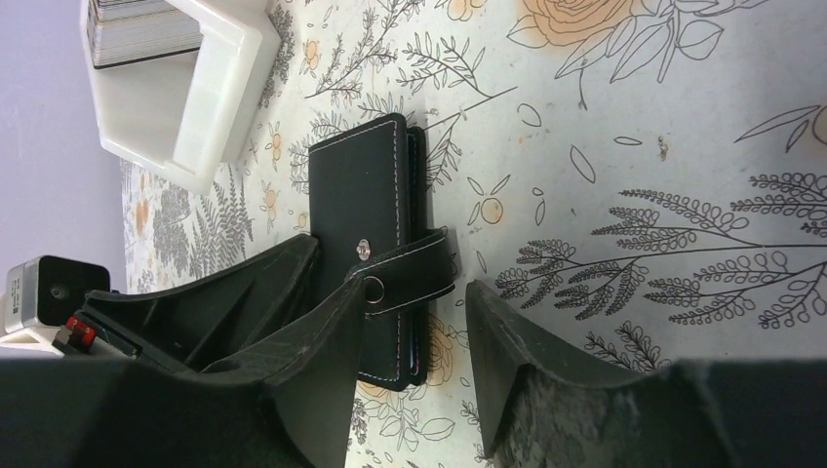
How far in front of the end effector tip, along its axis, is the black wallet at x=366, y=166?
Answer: about 2.1 inches
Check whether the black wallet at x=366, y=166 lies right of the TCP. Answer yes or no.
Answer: no
